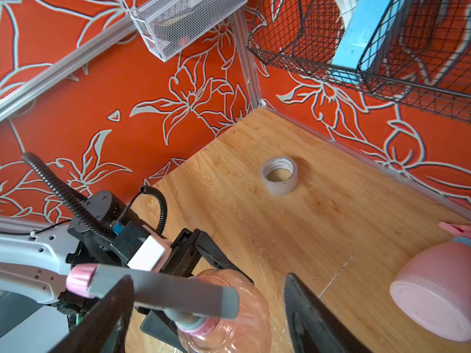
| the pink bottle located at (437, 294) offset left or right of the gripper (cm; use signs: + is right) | +29.8 |
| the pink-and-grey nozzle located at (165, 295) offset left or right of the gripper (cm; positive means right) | -2.2 |
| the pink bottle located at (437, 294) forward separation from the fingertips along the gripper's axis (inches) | 4.2 |
